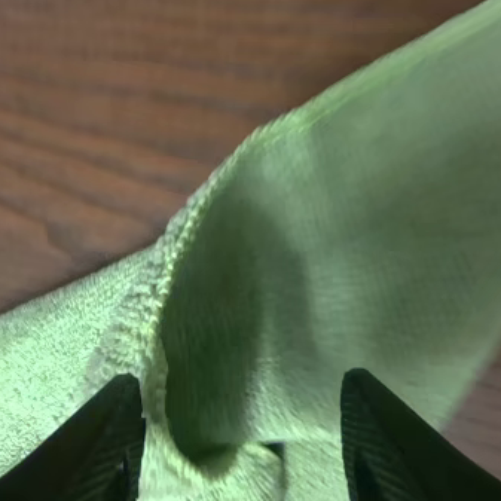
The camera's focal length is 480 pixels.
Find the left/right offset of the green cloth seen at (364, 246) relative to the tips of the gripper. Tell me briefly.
Around 3.7 centimeters to the right.
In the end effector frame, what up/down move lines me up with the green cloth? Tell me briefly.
Looks like 1.1 centimeters up.
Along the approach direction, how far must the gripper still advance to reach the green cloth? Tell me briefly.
The green cloth: 5.0 centimeters.
